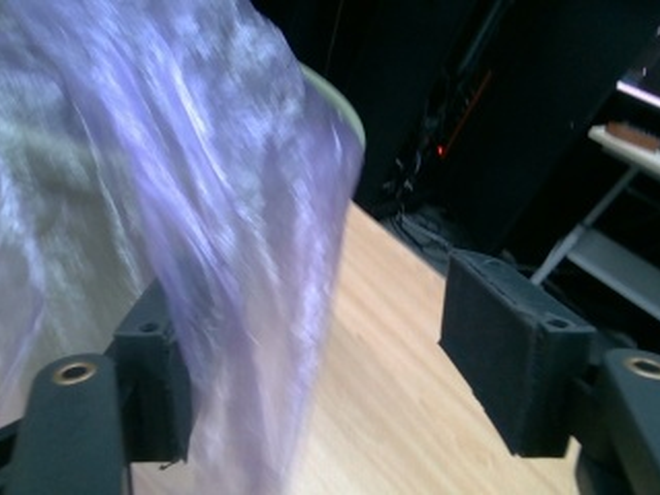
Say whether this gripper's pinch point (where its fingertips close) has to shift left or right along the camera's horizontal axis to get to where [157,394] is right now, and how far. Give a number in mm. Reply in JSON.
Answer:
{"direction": "left", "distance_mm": 27}

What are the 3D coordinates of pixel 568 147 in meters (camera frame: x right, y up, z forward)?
(0.776, 0.328, 1.534)

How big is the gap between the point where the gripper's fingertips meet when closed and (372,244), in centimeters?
43.7

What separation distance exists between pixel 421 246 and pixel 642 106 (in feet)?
2.896

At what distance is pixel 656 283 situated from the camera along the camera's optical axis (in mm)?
1722

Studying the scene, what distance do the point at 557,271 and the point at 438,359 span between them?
1.789 meters

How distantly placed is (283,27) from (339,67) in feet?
0.750

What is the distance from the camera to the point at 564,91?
5.172ft

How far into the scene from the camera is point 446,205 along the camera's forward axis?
2.120m

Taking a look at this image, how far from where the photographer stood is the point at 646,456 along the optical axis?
53 millimetres

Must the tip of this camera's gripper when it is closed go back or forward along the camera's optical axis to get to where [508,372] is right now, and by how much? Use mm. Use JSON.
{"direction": "back", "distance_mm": 33}

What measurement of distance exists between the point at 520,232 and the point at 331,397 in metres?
1.780

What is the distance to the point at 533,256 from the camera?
196.6cm

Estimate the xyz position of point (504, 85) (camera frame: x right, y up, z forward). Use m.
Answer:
(0.687, 0.643, 1.836)

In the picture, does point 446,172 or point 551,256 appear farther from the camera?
point 446,172

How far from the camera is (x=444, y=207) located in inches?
90.19

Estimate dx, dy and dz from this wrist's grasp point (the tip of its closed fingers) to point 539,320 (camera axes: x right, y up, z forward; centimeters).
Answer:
(3.4, -0.5, -3.9)

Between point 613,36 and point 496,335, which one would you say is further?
point 613,36

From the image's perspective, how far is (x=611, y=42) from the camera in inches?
57.02

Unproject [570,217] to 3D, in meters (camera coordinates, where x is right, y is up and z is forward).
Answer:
(0.926, 0.116, 1.814)

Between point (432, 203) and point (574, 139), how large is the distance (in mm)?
841

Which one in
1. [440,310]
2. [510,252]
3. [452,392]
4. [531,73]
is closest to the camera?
[452,392]

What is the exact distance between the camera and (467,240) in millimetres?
1982

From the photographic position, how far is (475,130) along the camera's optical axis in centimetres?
197.0

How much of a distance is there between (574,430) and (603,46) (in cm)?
174.5

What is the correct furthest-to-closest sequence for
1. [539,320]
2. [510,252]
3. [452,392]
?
[510,252]
[452,392]
[539,320]

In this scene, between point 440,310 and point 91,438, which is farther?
point 440,310
